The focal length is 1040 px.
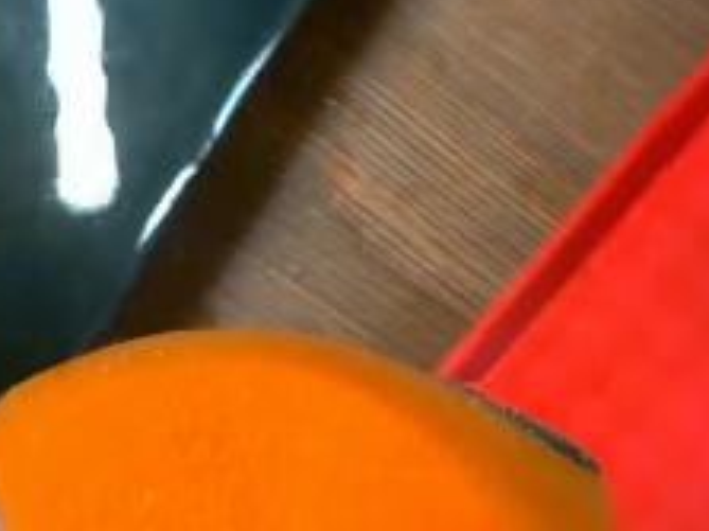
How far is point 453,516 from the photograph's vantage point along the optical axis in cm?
8.4

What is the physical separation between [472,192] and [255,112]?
0.068 m

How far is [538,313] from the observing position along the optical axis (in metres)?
0.307

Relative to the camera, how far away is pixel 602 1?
1.037ft

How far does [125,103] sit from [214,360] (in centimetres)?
23.2

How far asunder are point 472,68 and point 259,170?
0.069 metres

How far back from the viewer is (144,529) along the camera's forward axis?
0.083 m

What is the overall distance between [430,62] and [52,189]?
11.9 cm

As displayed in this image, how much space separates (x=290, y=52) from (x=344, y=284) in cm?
7.1

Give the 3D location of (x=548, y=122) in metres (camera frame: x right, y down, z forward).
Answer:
(0.056, -0.041, 0.313)

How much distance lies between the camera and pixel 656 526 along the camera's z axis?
0.304 metres

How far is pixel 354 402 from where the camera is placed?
0.288 ft

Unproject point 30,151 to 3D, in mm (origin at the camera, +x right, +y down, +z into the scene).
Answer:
(-98, -34, 307)

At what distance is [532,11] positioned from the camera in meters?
0.315

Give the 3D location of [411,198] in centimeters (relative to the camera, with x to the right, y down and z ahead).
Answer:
(1.6, -1.9, 31.1)

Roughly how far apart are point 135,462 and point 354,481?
0.019m

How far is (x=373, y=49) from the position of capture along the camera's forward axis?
31.4 centimetres

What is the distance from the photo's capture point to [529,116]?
31.3 centimetres
